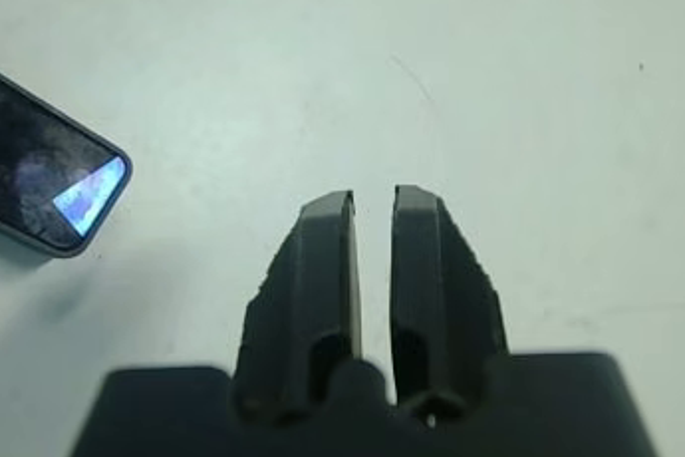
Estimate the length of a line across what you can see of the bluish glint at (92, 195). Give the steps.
True size ≈ 1.7 cm
Opposite edges: (65, 219), (124, 168)
Size in the image = √((124 - 65)² + (219 - 168)²) = 78 px
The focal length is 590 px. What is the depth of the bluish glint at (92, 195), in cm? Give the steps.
Depth = focal length × true size / size in the image = 590 × 1.7 / 78 = 12.9 cm
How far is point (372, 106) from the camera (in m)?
0.20
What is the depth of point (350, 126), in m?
0.20
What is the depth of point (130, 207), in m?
0.15
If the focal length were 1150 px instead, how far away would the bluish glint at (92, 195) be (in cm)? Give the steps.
Depth = focal length × true size / size in the image = 1150 × 1.7 / 78 = 25.1 cm
